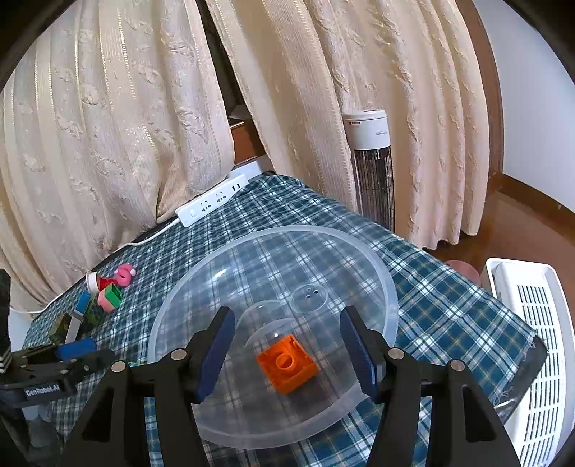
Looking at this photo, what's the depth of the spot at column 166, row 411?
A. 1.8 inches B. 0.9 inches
A. 1.8 inches
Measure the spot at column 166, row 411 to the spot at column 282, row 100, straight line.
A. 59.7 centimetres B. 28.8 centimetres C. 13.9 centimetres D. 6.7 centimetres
A. 59.7 centimetres
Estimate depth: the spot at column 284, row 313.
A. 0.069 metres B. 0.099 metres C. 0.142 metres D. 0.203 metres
D. 0.203 metres
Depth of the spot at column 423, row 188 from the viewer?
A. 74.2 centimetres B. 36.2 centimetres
A. 74.2 centimetres
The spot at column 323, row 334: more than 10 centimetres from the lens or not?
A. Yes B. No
A. Yes
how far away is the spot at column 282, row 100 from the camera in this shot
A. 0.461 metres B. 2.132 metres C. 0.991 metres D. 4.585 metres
A. 0.461 metres
